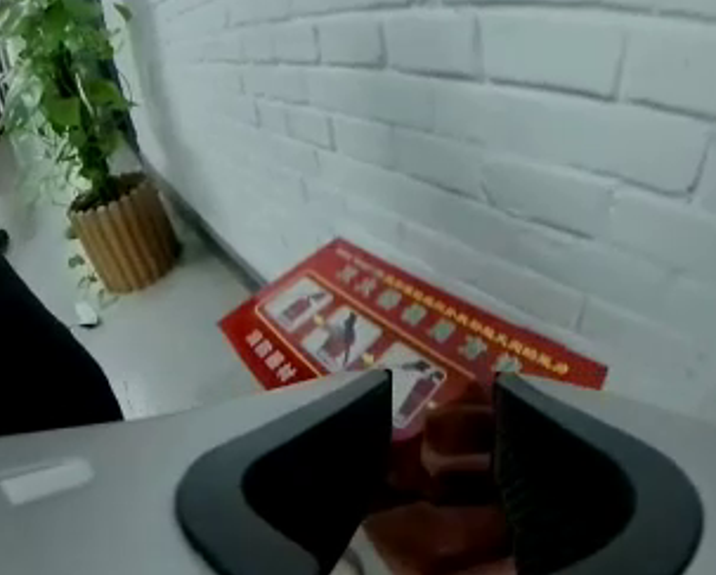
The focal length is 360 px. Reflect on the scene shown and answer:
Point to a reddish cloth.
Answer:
(445,526)

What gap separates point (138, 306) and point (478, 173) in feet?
4.75

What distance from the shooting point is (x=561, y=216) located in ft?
0.87

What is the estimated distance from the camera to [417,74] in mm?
289

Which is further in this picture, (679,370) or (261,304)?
(261,304)

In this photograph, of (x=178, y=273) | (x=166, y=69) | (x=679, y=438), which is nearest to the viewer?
(x=679, y=438)

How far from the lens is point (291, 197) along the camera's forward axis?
0.65 m

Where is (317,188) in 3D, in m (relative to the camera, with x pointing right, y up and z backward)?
(-0.067, 0.155, -0.561)

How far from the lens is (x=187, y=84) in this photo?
82.4 cm

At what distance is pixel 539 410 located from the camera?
0.08 m

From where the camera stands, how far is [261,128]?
61.1cm

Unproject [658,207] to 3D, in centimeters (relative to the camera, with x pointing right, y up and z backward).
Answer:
(20.8, 4.9, -18.7)

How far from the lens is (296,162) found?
57.1cm

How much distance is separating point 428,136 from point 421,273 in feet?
0.64

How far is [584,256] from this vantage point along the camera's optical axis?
0.882 feet

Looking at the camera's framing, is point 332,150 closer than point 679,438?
No

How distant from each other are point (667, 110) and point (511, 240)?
0.19 m

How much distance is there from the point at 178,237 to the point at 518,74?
5.728ft
